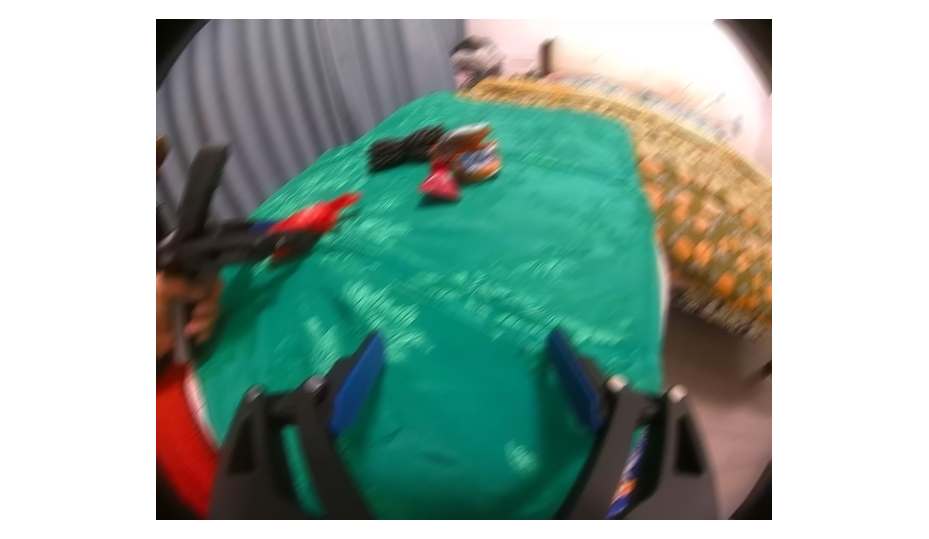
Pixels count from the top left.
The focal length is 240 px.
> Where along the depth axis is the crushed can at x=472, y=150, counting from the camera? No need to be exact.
0.24 metres
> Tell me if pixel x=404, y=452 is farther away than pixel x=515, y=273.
no
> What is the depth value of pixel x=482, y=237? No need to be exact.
0.19 metres
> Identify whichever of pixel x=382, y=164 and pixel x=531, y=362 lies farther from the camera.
pixel x=382, y=164
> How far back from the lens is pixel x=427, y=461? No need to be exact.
0.09 metres
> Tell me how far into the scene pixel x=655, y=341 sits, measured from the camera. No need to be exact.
0.10 metres
